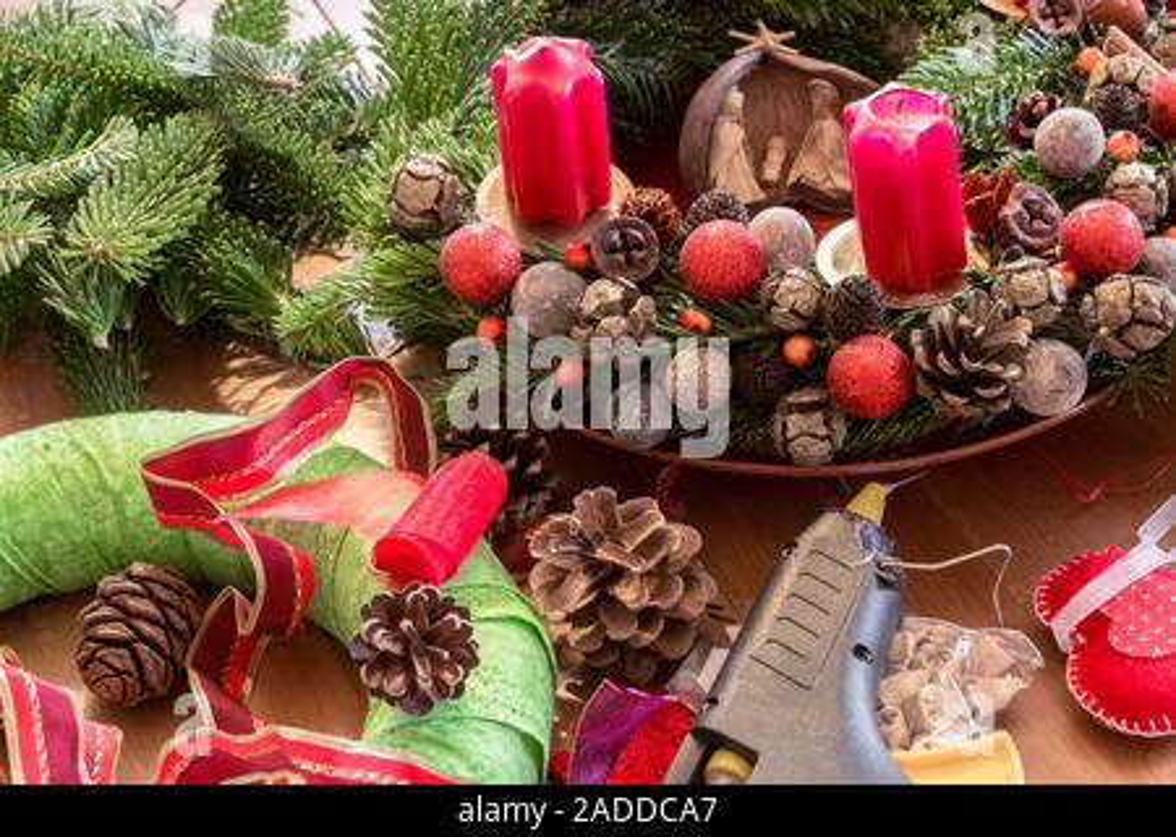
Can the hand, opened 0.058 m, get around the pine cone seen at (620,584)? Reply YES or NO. NO
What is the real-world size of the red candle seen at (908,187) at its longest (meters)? ~0.087 m
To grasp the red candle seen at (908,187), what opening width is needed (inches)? ~1.7 in
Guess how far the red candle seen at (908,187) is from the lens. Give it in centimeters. ~108.8 cm
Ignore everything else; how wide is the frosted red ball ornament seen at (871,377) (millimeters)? ~36 mm
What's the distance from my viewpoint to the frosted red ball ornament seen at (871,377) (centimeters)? ~107.9 cm
